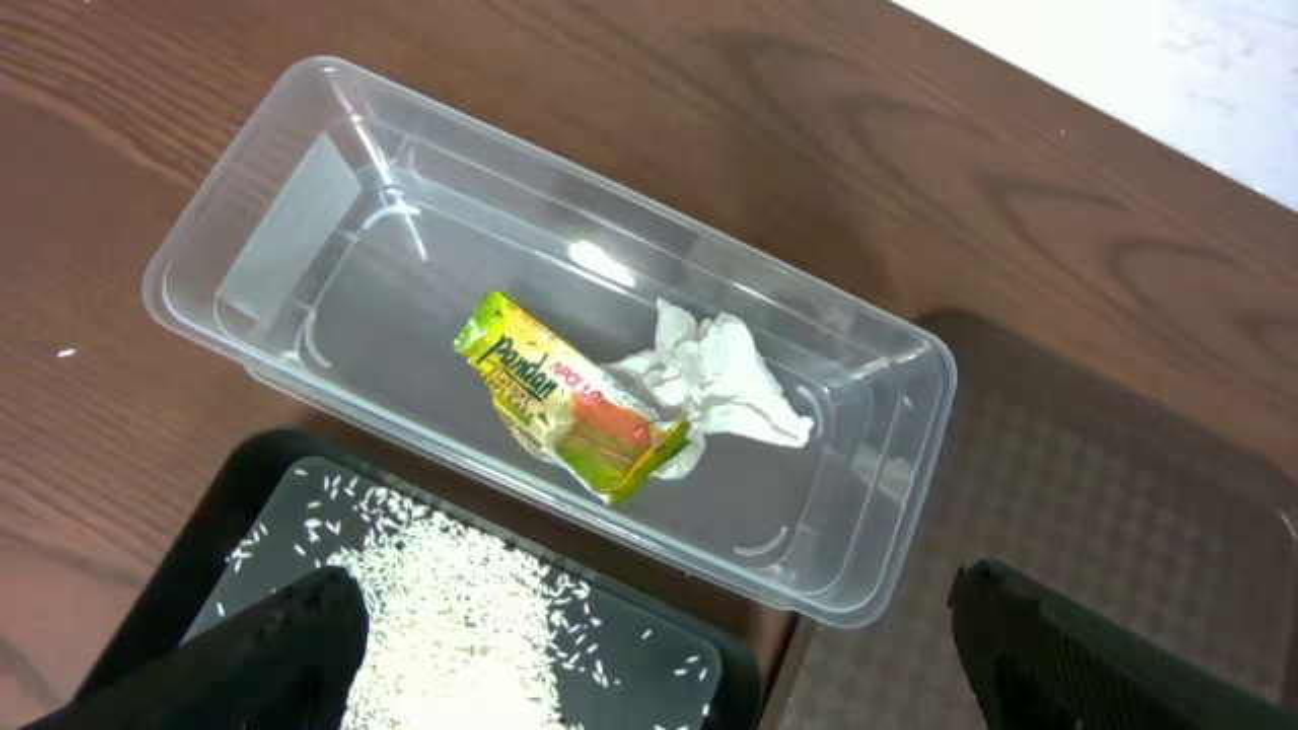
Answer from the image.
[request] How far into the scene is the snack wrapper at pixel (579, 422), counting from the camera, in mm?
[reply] About 335 millimetres
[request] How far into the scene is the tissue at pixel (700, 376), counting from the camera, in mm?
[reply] About 339 millimetres
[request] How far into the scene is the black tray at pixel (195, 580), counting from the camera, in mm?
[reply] About 310 millimetres
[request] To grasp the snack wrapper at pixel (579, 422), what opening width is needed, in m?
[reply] About 0.056 metres
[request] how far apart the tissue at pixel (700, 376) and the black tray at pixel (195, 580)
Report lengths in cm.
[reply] About 26.3 centimetres
